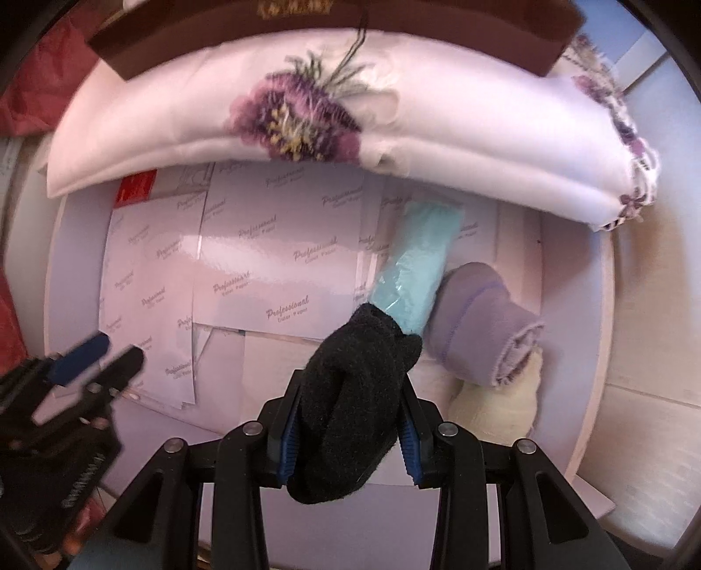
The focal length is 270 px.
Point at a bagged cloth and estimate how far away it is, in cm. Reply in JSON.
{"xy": [416, 268], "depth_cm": 23.7}
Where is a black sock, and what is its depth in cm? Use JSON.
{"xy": [355, 407], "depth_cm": 8.1}
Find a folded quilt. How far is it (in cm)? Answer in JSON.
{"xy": [438, 132], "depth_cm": 8.6}
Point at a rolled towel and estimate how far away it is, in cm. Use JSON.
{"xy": [482, 320], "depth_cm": 19.6}
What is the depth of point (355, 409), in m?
0.08
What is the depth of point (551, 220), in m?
0.25
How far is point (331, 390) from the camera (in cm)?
8.6
